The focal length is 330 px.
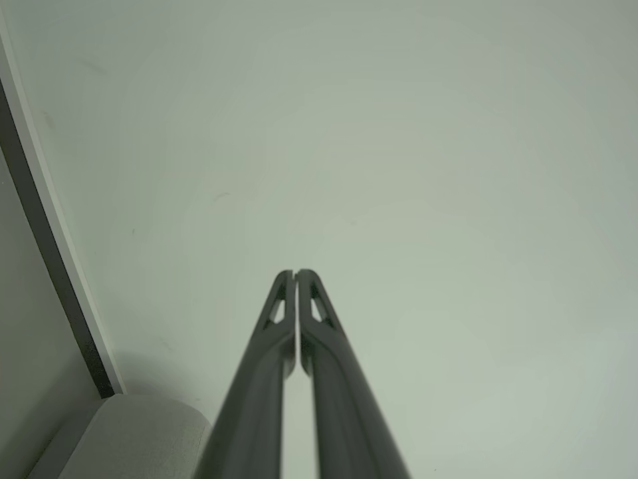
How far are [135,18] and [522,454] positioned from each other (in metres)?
1.390

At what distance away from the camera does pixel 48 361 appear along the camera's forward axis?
23.67 inches

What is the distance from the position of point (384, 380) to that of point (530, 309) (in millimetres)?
361

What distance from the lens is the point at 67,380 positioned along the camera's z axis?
65.3 centimetres

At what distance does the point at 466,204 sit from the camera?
0.609 meters

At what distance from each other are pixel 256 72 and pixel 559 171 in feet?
1.751

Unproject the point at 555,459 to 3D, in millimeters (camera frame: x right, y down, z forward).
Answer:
(715, 661, 970)

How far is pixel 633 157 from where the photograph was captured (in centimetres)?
58.0

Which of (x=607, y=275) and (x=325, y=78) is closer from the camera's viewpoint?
(x=325, y=78)

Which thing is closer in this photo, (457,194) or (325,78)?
(325,78)

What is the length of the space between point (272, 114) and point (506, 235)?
0.482 metres

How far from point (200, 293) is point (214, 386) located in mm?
288

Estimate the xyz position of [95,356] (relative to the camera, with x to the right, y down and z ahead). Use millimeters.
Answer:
(-537, 282, 711)

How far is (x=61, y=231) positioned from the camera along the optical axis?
568 millimetres

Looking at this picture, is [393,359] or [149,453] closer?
[149,453]

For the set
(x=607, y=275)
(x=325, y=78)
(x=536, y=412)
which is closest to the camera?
(x=325, y=78)

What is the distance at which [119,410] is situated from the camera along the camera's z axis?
612mm

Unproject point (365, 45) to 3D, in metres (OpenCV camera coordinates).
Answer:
(0.067, -0.283, 0.488)

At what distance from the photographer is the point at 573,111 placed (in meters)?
0.547

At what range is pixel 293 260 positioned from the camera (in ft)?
2.087

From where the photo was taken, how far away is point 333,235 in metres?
0.619

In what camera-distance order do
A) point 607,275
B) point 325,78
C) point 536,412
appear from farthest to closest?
point 536,412 → point 607,275 → point 325,78

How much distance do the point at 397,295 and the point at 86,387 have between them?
0.770 m
